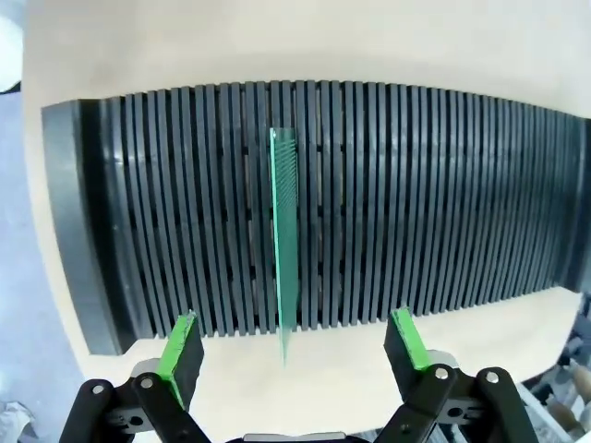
I'd like the distance from the camera to the surface at (325, 394).
0.276 m
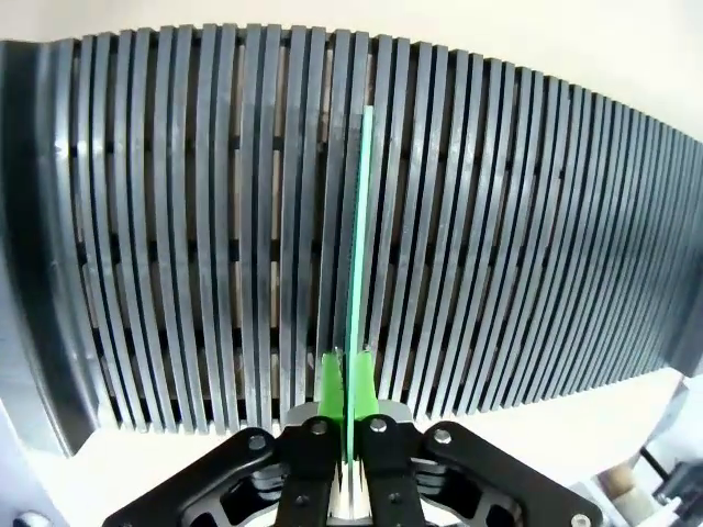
I'd like the distance from the camera to the black slotted rack located at (527, 220).
0.166 m
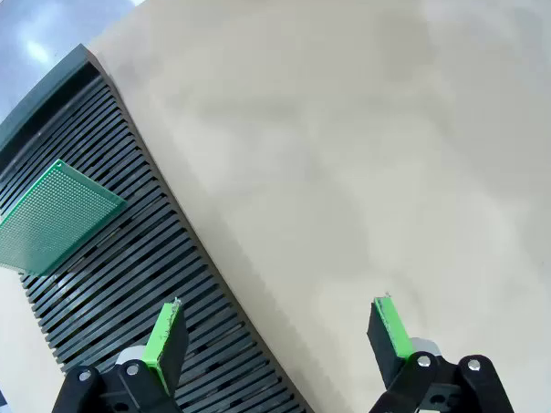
I'd like the distance from the camera to the surface at (90, 263).
0.233 m
